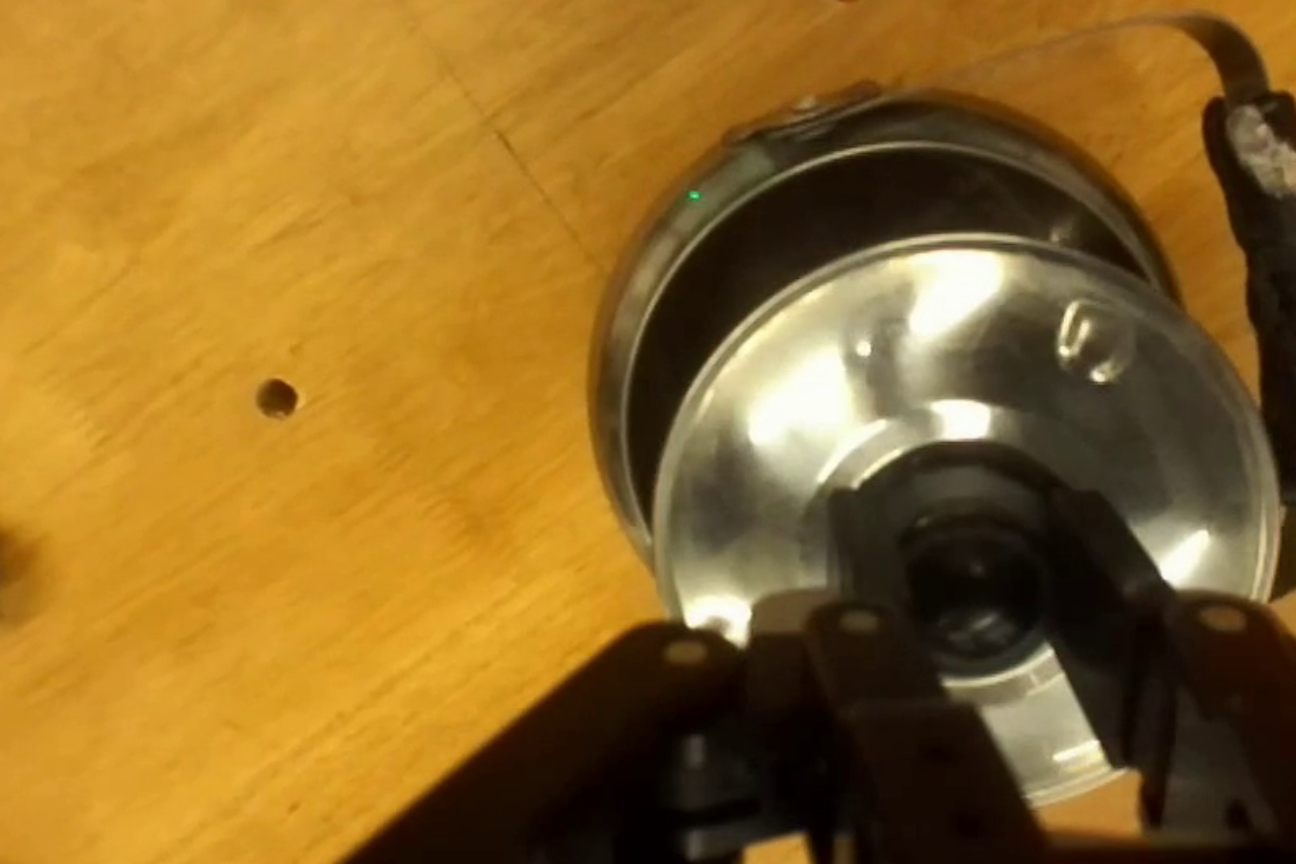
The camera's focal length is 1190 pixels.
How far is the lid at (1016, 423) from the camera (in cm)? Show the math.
True size ≈ 9.0 cm
Edges: (666, 454), (1255, 402)
Size in the image = √((1255 - 666)² + (454 - 402)²) = 591 px
Depth = focal length × true size / size in the image = 1190 × 9.0 / 591 = 18.1 cm
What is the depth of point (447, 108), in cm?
25.9
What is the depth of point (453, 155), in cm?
26.1
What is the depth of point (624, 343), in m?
0.203
